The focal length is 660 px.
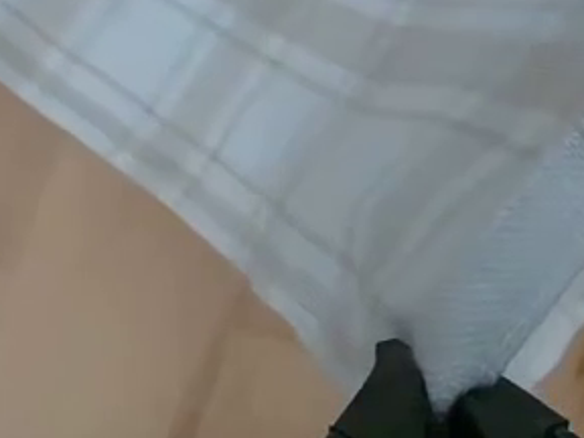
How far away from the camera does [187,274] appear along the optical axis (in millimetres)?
295

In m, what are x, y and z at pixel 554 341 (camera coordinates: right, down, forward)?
(0.136, 0.063, 0.322)

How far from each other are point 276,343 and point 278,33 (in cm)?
13.7

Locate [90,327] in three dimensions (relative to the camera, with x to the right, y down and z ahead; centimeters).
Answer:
(-8.6, 4.7, 29.2)

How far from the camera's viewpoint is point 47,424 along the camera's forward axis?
29.6cm

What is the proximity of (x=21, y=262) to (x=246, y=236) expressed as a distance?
93mm

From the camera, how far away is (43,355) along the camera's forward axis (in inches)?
11.47

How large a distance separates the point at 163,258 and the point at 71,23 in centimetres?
10.0

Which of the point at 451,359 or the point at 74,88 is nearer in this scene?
the point at 451,359

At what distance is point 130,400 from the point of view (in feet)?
0.98

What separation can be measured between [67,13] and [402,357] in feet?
0.75

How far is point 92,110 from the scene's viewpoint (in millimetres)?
280

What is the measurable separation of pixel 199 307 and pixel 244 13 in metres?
0.13

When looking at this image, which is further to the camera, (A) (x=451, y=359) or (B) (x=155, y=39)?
(B) (x=155, y=39)

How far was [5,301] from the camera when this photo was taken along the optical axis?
28.6 centimetres

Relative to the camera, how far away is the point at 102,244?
0.945ft

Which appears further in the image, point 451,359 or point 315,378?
point 315,378

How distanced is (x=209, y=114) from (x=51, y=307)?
4.16 inches

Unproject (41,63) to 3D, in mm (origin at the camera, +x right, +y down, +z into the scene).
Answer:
(-97, -60, 275)

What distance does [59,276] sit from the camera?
0.29m

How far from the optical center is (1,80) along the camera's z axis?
274 millimetres
